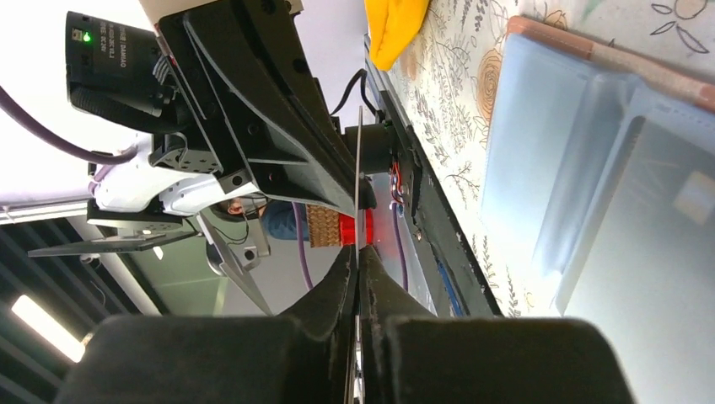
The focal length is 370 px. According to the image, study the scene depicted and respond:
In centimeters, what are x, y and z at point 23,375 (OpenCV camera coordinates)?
(-232.8, 117.1, 249.4)

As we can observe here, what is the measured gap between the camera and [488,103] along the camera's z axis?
0.684 ft

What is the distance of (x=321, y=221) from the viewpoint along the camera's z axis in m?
0.902

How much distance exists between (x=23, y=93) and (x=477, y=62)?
758mm

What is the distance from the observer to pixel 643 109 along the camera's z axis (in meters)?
0.097

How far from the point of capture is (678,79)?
0.308ft

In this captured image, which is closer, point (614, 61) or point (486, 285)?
point (614, 61)

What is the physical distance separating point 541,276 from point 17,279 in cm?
347.6

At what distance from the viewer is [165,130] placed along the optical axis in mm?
272

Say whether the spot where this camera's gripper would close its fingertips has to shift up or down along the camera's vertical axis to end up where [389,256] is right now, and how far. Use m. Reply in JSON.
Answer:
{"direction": "down", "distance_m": 0.078}

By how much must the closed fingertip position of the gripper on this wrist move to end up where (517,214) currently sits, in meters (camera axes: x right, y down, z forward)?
(0.071, -0.015, 0.014)

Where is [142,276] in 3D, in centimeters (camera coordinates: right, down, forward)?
(-207.1, 66.6, 342.2)

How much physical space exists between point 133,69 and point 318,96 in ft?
0.446

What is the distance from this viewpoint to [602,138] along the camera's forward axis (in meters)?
0.111

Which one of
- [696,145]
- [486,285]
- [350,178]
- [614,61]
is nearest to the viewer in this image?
[696,145]

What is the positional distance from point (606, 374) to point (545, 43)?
144 millimetres

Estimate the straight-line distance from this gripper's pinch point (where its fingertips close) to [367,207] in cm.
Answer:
2.6

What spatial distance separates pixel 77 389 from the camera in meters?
0.030

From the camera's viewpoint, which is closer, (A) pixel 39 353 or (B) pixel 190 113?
(B) pixel 190 113

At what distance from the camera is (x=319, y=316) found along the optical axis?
0.076 m

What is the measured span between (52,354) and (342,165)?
11.749ft

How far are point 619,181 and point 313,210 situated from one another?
2.609ft

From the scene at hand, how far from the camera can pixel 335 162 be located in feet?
0.556

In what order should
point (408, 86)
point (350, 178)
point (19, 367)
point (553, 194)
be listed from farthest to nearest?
point (19, 367) > point (408, 86) > point (350, 178) > point (553, 194)

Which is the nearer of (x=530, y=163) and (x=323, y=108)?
(x=530, y=163)

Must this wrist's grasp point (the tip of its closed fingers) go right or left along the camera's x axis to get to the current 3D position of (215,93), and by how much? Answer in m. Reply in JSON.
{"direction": "left", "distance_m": 0.073}

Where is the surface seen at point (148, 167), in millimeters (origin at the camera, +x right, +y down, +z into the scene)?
(-213, -39, 364)
